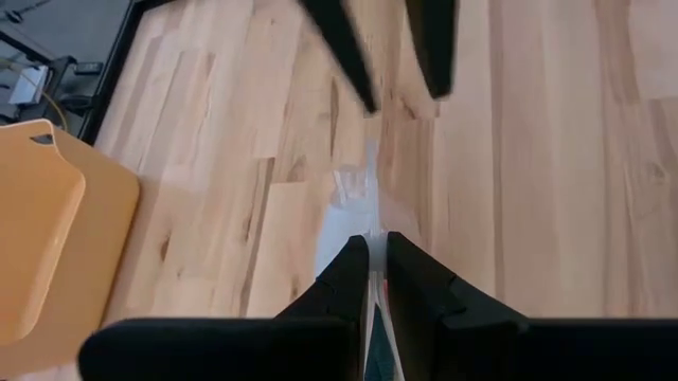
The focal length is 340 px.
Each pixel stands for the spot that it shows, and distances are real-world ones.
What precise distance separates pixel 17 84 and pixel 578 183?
3.475m

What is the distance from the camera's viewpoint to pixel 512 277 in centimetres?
25.6

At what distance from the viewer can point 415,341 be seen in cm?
7.0

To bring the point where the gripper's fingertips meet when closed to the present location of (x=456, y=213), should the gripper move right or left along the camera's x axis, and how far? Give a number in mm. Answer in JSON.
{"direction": "right", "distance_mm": 86}

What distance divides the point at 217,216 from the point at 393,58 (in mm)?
262

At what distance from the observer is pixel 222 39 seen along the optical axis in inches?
19.74

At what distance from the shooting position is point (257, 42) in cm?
46.8

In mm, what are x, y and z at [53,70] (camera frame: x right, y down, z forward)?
(-2064, -886, 2430)

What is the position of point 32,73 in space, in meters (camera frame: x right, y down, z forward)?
(-2.211, -0.861, 2.428)

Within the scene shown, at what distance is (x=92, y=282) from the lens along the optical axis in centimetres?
38.7

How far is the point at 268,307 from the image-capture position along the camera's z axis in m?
0.326

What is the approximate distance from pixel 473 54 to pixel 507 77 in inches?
1.74

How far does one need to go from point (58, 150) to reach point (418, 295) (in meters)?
0.428

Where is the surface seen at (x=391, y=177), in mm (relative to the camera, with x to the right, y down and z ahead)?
(47, -16, 322)

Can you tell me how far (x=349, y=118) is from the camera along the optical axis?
364 millimetres

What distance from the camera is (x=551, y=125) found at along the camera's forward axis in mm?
282

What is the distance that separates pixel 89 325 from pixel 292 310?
0.446 meters

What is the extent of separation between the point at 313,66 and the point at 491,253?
290 mm

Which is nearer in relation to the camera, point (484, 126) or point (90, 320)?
point (484, 126)

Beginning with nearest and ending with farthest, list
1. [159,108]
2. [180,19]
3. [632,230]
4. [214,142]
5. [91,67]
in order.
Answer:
1. [632,230]
2. [214,142]
3. [159,108]
4. [180,19]
5. [91,67]

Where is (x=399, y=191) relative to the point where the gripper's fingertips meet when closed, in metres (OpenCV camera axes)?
(0.043, -0.022, 0.205)

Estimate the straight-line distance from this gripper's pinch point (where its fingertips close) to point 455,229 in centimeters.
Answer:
19.4

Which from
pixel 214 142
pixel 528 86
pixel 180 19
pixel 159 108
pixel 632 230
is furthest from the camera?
pixel 180 19

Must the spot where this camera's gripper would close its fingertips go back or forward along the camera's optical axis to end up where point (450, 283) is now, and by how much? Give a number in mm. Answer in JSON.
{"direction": "back", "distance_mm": 38}

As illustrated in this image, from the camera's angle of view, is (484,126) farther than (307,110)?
No

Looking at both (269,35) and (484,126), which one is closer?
(484,126)

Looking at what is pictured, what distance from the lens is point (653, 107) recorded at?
257 millimetres
